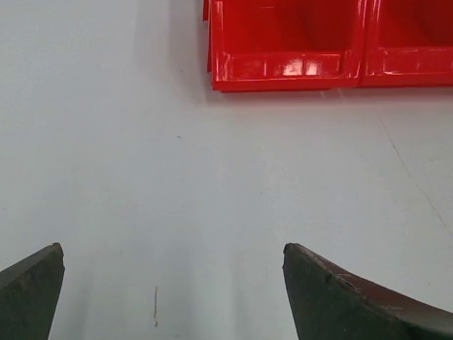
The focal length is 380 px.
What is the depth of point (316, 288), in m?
0.12
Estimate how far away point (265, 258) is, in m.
0.26
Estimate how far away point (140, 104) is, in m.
0.35
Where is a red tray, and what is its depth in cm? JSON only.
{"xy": [287, 32], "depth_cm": 40.4}
